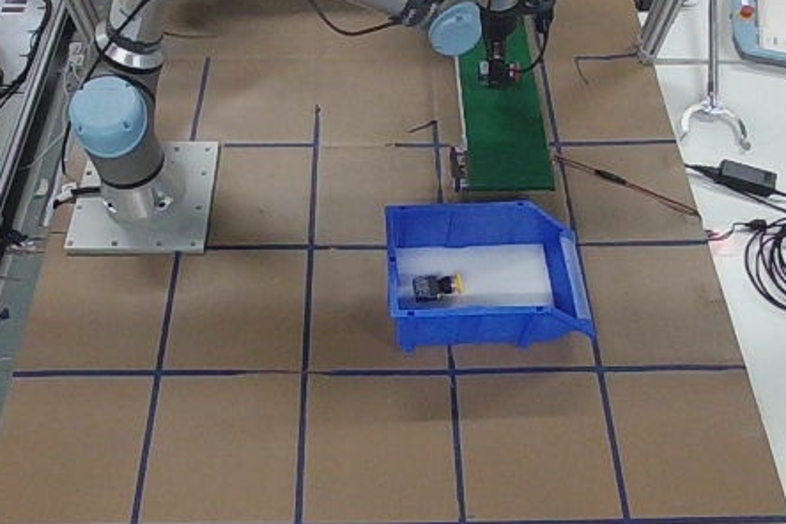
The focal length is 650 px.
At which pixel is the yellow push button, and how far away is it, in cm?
(425, 287), 107.3 cm
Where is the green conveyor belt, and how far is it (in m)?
(505, 128), 1.233 m
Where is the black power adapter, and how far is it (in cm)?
(756, 179), 131.5 cm
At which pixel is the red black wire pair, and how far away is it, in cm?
(595, 170), 126.0 cm
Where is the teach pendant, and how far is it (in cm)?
(774, 22), 152.7 cm
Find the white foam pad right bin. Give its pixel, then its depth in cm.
(494, 277), 111.2 cm
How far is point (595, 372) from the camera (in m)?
1.05
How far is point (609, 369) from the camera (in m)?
1.06
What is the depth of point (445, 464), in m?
0.98
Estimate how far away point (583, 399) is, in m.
1.03
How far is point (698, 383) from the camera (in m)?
1.04
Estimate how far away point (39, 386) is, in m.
1.05
